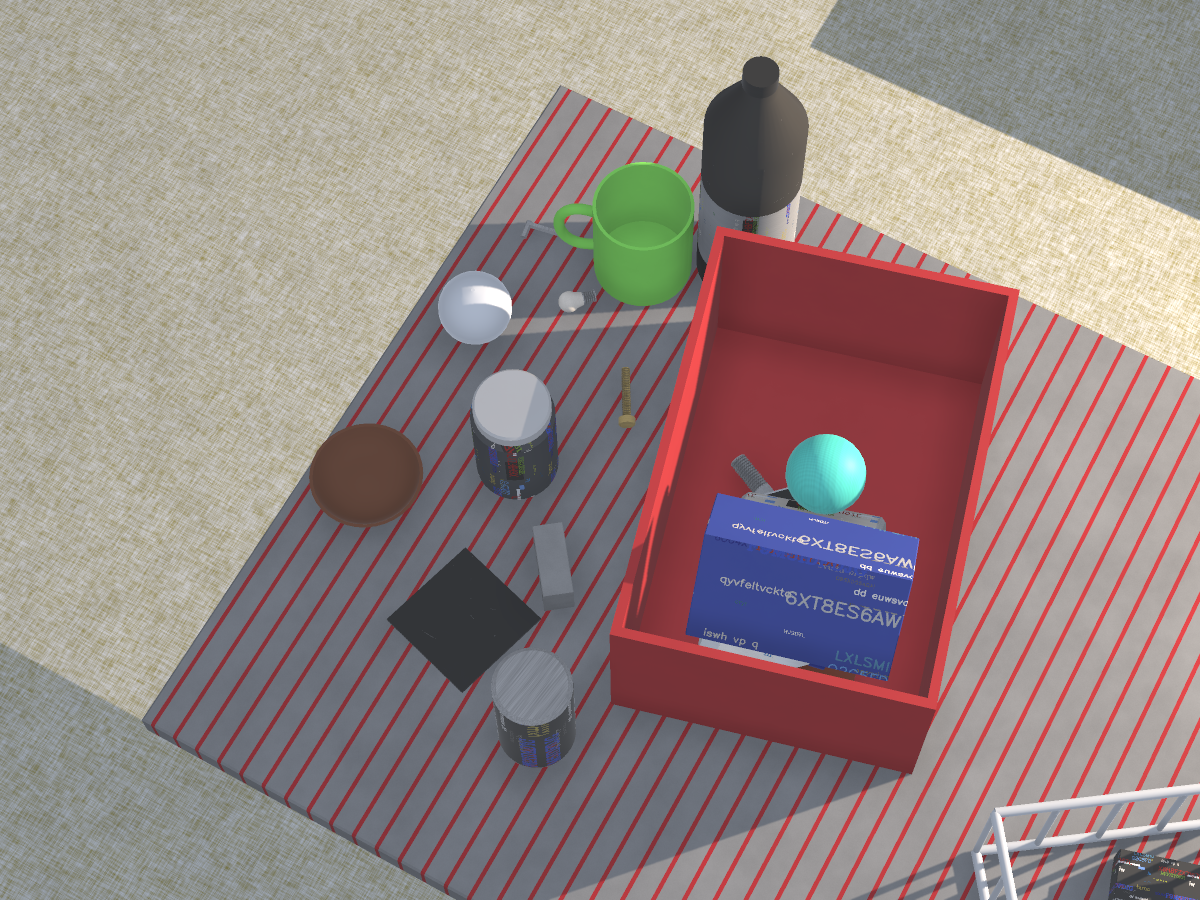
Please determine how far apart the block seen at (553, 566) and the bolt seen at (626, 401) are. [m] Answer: 0.18 metres
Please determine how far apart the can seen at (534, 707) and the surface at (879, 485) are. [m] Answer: 0.40 metres
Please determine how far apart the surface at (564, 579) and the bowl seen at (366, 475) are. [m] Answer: 0.21 metres
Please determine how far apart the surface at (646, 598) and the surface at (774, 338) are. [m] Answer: 0.28 metres
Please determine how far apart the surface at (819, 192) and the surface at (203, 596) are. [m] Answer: 0.91 metres
